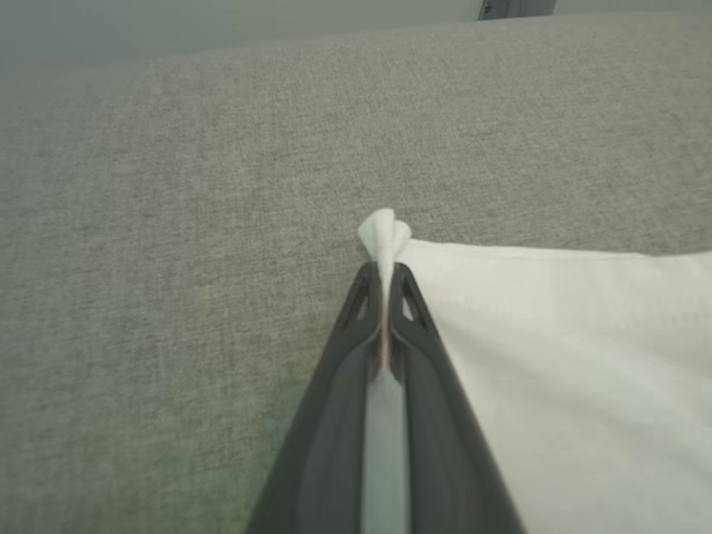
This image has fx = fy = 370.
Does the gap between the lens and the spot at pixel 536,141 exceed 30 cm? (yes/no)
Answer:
No
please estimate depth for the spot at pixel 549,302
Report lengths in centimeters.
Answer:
Roughly 10.4 cm
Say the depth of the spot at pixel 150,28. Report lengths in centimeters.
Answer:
Roughly 39.2 cm
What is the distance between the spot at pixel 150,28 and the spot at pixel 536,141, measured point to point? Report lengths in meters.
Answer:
Roughly 0.451 m
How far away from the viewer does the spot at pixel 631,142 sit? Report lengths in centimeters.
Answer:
Roughly 13.2 cm
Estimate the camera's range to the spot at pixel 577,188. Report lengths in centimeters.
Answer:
Roughly 12.2 cm
